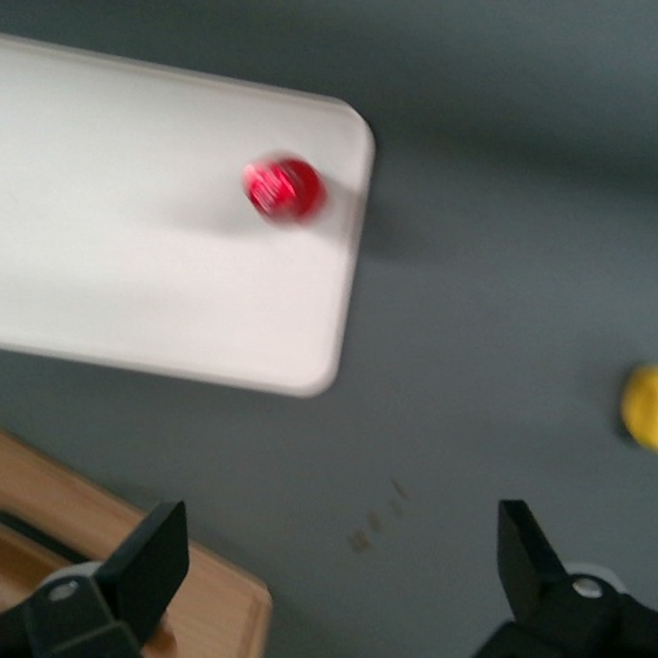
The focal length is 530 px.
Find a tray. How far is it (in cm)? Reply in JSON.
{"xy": [89, 233], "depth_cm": 47.9}
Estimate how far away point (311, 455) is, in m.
0.535
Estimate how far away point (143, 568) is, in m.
0.114
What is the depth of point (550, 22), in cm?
46.0
